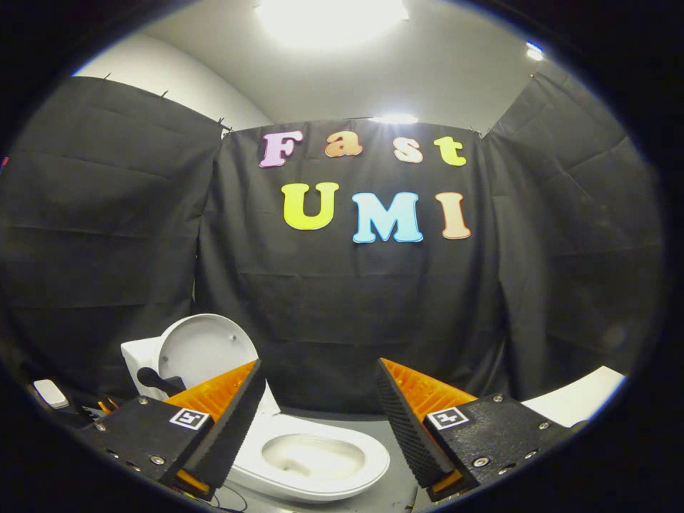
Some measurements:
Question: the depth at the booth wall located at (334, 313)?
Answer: Roughly 44.1 inches

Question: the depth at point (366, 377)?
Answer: Roughly 41.5 inches

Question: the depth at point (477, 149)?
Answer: Roughly 44.7 inches

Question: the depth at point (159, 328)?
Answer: Roughly 35.3 inches

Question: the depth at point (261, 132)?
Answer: Roughly 51.2 inches

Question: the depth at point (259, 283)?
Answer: Roughly 46.1 inches

